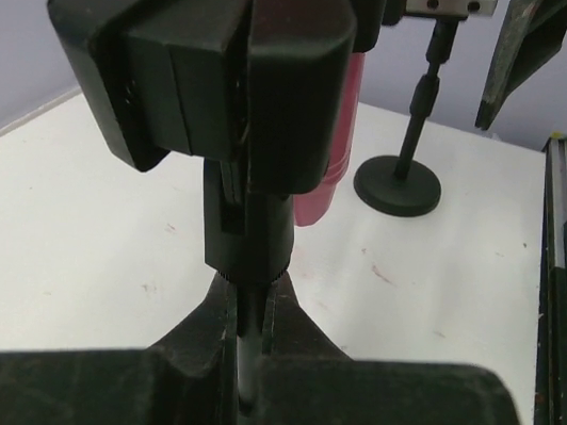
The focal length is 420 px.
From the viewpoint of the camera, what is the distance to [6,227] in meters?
0.45

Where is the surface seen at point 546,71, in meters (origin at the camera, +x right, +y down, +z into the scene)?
(0.378, -0.202, 0.609)

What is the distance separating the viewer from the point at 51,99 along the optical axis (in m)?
0.66

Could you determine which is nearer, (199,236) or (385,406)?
(385,406)

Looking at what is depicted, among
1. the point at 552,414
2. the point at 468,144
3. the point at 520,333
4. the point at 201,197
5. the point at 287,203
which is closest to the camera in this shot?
the point at 287,203

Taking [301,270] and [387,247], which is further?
[387,247]

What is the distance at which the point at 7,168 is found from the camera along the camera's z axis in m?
0.53

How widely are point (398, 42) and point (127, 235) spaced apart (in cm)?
50.7

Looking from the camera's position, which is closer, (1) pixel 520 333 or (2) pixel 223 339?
(2) pixel 223 339

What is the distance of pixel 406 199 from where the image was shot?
0.51 m

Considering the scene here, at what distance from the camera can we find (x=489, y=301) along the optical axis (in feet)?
1.38

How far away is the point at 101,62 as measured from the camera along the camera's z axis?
61 mm

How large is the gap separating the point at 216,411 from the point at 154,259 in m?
0.41

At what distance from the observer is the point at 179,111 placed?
6.8cm

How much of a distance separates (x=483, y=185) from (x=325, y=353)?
1.801 feet

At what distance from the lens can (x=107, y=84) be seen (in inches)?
2.49

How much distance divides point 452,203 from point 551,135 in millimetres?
267

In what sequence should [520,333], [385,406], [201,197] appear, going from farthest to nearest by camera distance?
1. [201,197]
2. [520,333]
3. [385,406]

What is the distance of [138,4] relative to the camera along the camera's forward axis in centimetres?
6.3

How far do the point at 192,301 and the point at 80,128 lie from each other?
1.185 feet

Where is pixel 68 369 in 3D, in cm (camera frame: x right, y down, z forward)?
(-1.7, 1.2, 3.2)

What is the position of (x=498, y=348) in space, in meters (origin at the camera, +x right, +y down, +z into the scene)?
(0.198, 0.126, 0.380)

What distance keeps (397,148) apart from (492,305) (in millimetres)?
274
